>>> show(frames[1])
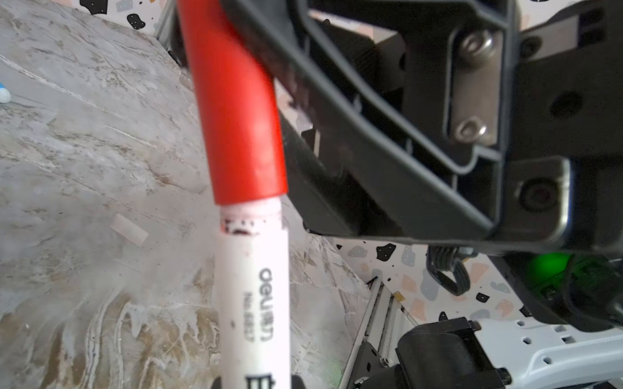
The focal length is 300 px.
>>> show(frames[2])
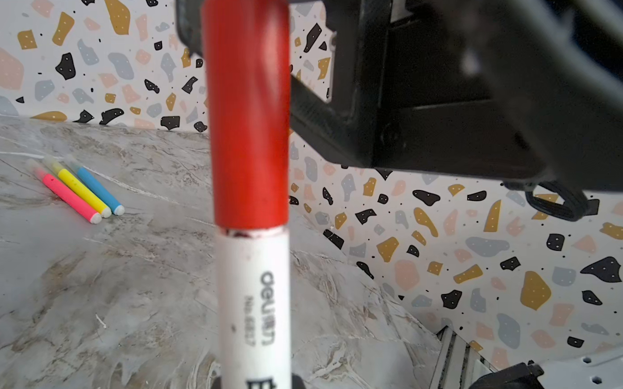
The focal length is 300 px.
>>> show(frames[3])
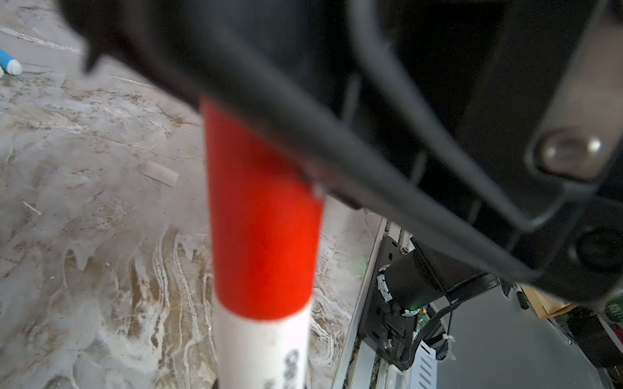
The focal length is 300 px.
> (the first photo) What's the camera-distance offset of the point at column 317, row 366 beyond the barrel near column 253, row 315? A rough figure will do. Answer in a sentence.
The point at column 317, row 366 is farther by 298 mm.
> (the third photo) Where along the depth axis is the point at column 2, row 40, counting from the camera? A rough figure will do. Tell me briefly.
Depth: 307 mm.
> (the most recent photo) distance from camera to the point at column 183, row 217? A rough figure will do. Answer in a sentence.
It's about 308 mm away.
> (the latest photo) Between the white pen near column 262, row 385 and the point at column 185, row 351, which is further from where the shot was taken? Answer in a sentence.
The point at column 185, row 351 is more distant.
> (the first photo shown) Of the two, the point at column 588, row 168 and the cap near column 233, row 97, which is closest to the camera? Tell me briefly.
The cap near column 233, row 97, it seems.
